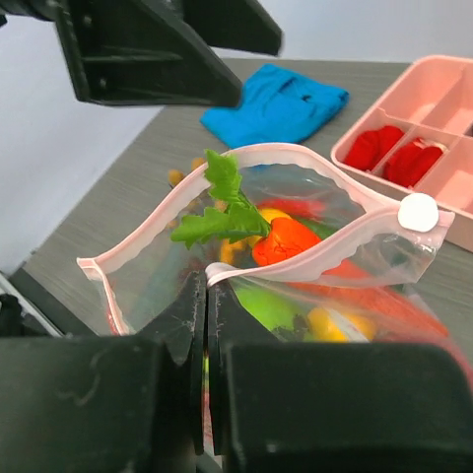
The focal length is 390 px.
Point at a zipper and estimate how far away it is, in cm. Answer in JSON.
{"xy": [323, 254], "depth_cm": 17.4}
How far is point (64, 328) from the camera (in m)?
0.673
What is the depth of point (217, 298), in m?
0.112
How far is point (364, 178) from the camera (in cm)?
49.5
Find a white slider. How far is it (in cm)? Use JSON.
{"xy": [419, 211], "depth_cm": 16.6}
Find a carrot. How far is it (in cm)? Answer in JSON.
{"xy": [289, 241], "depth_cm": 23.4}
